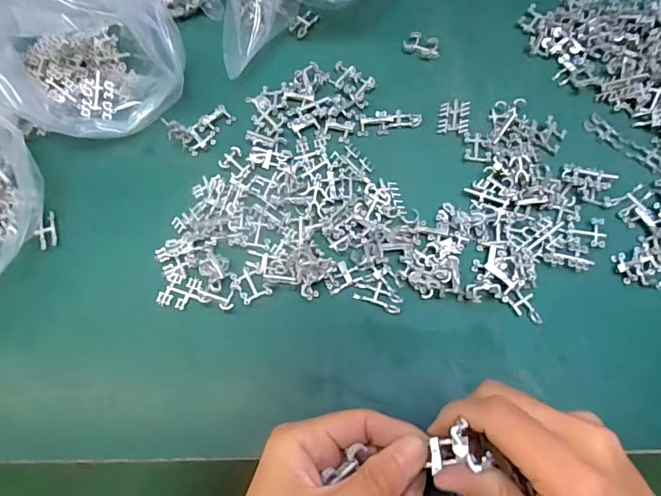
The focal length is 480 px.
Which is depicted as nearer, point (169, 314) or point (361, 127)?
point (169, 314)

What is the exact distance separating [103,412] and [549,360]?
298 millimetres

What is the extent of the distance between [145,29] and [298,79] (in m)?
0.124

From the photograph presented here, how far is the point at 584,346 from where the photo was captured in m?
0.324

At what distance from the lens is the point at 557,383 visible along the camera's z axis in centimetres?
31.5

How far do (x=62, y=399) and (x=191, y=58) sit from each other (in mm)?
305

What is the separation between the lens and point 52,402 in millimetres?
324

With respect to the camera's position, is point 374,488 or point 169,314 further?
point 169,314

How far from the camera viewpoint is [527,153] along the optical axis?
37.7cm

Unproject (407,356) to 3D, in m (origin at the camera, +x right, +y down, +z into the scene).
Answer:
(0.053, 0.074, 0.328)

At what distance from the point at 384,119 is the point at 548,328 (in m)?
0.203

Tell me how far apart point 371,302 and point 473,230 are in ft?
0.306

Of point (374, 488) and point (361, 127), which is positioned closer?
point (374, 488)

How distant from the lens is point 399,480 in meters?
0.205

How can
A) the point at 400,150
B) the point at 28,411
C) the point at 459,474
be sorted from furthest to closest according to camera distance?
the point at 400,150 → the point at 28,411 → the point at 459,474

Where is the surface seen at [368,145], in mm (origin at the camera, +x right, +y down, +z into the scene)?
(31, -83, 391)

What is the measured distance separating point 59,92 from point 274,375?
11.64 inches

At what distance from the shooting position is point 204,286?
0.348 metres

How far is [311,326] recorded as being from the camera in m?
0.338

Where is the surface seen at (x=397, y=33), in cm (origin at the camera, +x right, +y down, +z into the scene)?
(6.1, -19.7, 44.2)

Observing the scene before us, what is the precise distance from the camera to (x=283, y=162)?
1.264ft

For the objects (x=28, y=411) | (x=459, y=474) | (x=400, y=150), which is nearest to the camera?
(x=459, y=474)

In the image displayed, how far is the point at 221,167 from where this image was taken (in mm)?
388
